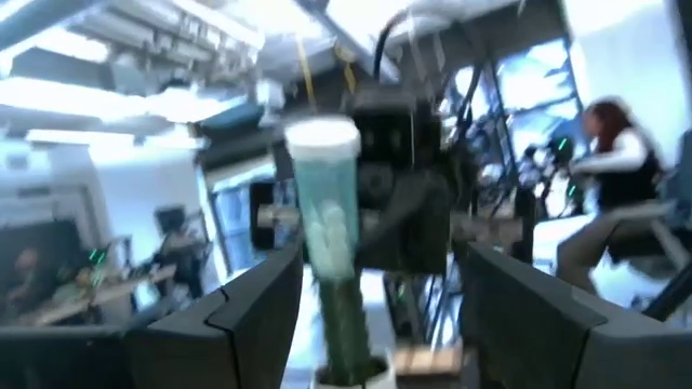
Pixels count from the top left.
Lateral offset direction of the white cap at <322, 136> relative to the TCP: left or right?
Left
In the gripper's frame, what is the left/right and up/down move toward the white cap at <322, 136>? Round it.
0.02 metres to the left, 0.03 metres up
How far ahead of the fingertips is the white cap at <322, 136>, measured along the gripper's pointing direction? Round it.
0.04 metres
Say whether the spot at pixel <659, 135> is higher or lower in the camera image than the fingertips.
Higher
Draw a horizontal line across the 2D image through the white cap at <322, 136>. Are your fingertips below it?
Yes
